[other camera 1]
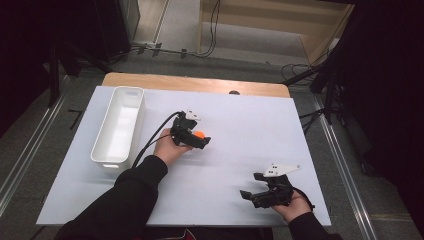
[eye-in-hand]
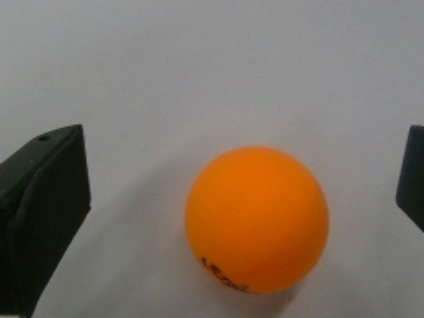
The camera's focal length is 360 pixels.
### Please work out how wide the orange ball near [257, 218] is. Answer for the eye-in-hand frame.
Around 3.8 cm, I'd say.

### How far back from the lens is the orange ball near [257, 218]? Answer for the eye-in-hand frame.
Depth: 8.6 cm.

